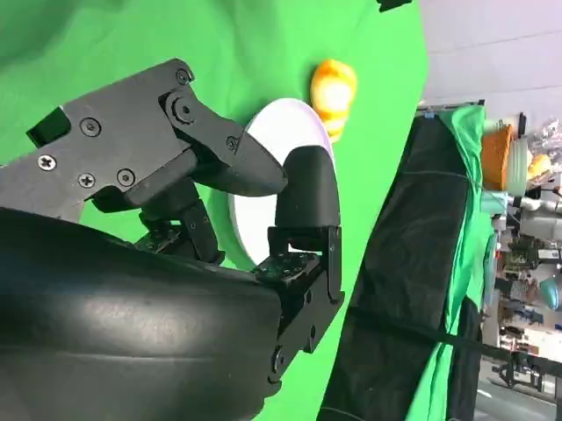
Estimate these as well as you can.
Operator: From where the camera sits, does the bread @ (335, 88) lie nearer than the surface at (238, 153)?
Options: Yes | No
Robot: No
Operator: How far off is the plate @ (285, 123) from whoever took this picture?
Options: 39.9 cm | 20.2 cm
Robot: 39.9 cm
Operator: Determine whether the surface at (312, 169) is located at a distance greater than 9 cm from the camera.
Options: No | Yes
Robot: Yes
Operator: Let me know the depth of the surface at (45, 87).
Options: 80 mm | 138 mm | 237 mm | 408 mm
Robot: 237 mm
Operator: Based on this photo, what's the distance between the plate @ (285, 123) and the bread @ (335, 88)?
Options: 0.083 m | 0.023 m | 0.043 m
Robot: 0.083 m
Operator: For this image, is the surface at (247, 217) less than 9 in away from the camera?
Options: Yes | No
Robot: No
